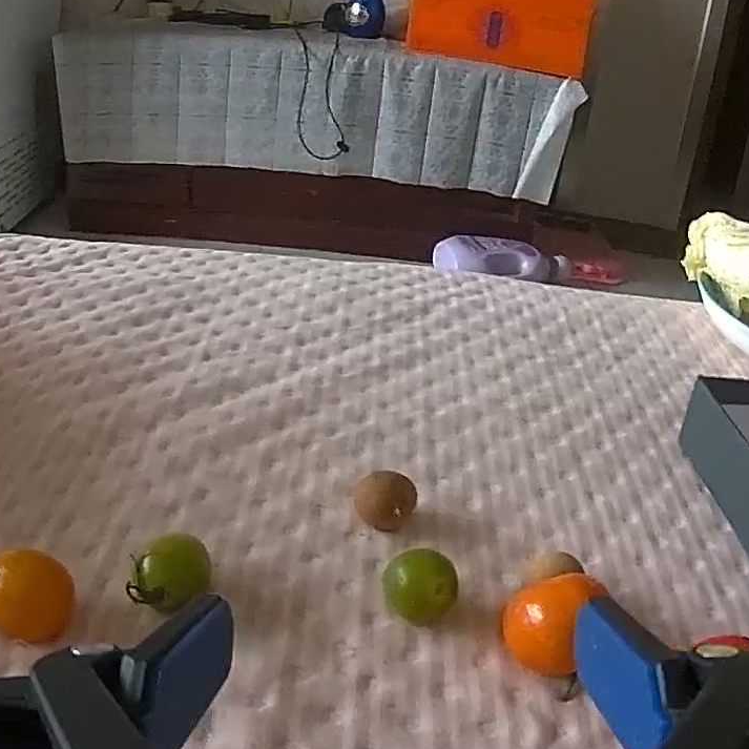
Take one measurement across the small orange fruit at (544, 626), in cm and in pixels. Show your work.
Real size: about 3.4 cm
Endpoints: (528, 667), (566, 574)
Size in pixels = sqrt((566 - 528)^2 + (667 - 574)^2) = 100 px
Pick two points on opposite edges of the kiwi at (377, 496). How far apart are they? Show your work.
Real size: about 2.6 cm
Endpoints: (355, 485), (412, 513)
Size in pixels = sqrt((412 - 355)^2 + (513 - 485)^2) = 64 px
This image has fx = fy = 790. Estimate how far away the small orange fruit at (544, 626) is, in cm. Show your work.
Depth = focal length * real size / size in pixels = 790 * 3.4 / 100 = 26.9 cm
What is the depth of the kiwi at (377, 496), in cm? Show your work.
Depth = focal length * real size / size in pixels = 790 * 2.6 / 64 = 32.1 cm
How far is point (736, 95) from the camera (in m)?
3.033
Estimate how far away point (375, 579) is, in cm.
29.8
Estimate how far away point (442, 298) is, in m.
0.527
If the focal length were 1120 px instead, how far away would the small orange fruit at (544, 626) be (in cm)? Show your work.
Depth = focal length * real size / size in pixels = 1120 * 3.4 / 100 = 38.1 cm
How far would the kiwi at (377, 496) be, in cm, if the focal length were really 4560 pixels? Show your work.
Depth = focal length * real size / size in pixels = 4560 * 2.6 / 64 = 185.2 cm
